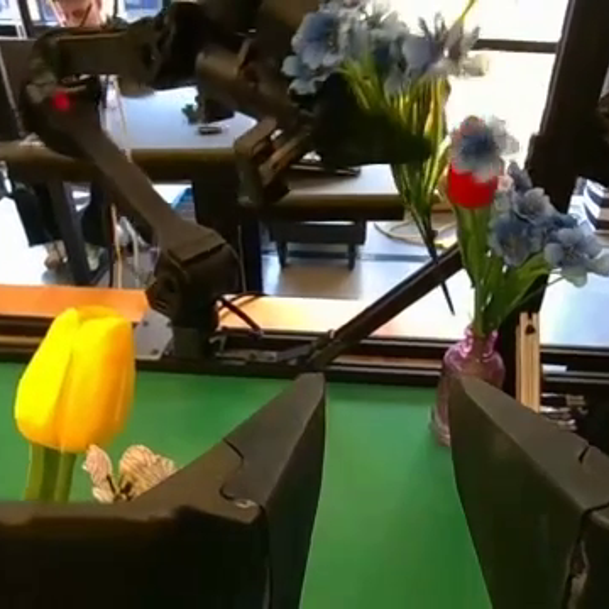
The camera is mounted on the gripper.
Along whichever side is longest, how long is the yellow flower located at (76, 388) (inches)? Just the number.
1.8

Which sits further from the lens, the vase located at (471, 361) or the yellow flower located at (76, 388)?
vase

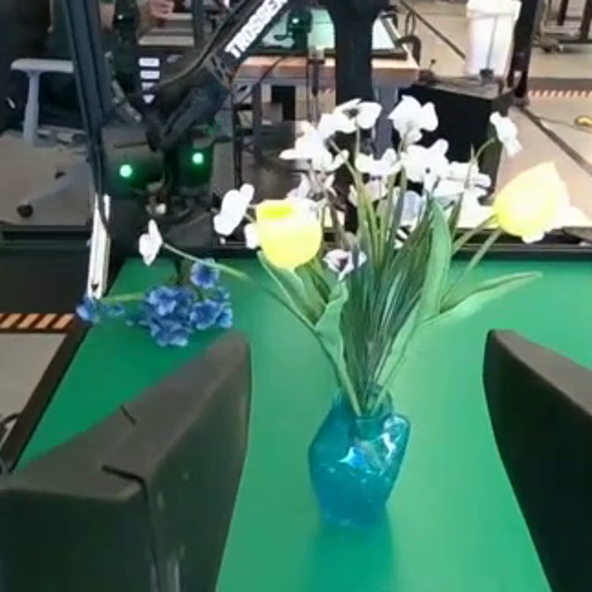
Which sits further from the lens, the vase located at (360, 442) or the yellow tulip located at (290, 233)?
vase

